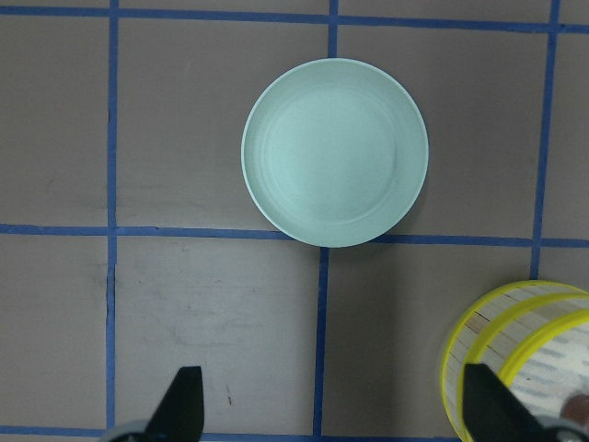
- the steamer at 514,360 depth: 0.372 metres
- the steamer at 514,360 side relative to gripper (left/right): right
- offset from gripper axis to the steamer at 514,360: 0.178 metres to the right and 0.085 metres down
